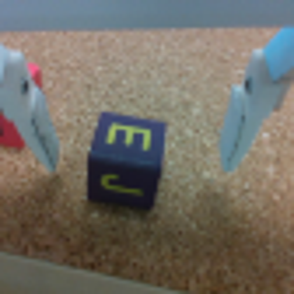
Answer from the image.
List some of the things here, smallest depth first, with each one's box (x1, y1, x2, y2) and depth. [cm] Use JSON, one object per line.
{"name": "dark purple letter cube", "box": [88, 112, 164, 210], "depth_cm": 17.4}
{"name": "red block", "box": [0, 63, 42, 150], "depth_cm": 20.5}

